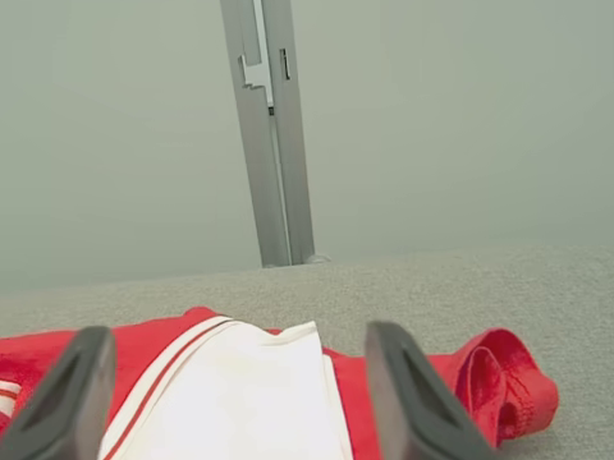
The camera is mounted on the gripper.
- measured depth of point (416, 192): 0.696 meters
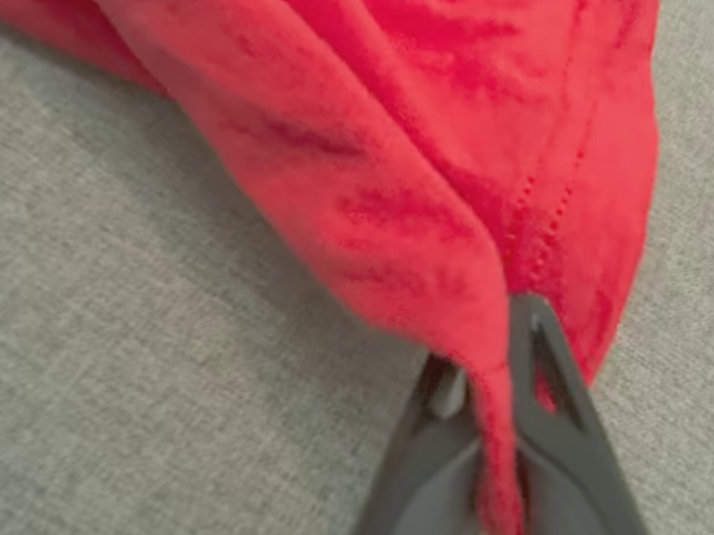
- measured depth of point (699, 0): 0.235 meters
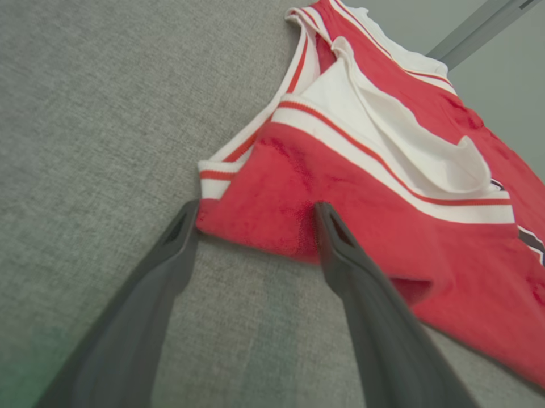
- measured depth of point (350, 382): 0.103 meters
